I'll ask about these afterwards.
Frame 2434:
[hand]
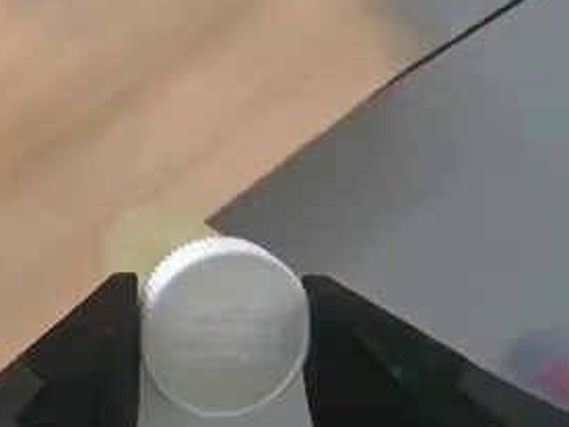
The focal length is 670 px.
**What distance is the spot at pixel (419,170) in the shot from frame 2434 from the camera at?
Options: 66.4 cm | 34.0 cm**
34.0 cm

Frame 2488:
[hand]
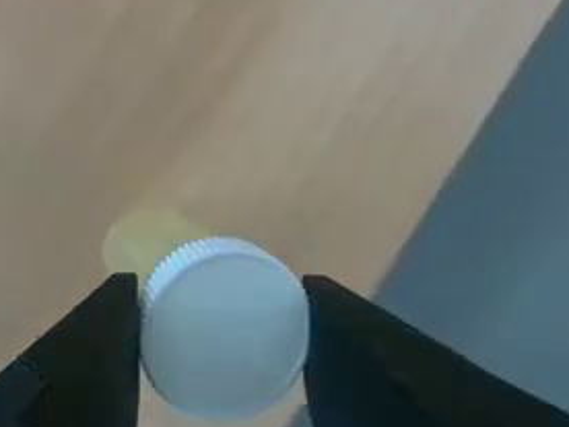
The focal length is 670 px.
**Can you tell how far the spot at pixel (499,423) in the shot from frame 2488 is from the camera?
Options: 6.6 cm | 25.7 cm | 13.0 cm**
6.6 cm

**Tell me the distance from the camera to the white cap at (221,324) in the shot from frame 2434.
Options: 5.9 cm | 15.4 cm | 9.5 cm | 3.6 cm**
9.5 cm

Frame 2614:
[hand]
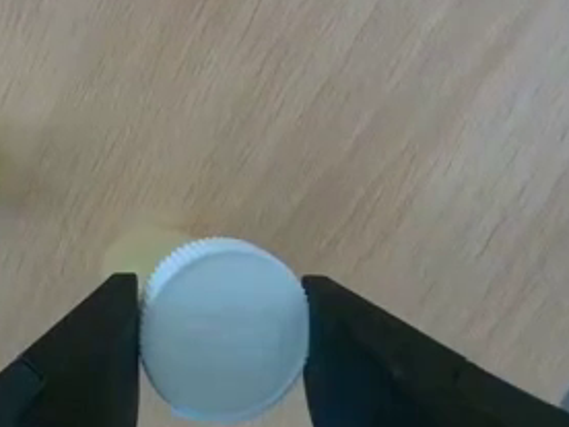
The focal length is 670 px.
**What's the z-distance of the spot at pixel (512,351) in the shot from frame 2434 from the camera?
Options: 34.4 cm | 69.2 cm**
34.4 cm

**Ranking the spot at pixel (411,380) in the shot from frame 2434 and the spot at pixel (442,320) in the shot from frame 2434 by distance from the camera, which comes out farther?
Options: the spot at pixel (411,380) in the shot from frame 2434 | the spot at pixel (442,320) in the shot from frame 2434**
the spot at pixel (442,320) in the shot from frame 2434

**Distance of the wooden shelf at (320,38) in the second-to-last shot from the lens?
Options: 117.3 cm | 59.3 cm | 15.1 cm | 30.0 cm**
15.1 cm

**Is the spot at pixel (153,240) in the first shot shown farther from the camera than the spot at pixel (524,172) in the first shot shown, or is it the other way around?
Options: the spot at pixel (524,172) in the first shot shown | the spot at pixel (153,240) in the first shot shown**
the spot at pixel (524,172) in the first shot shown

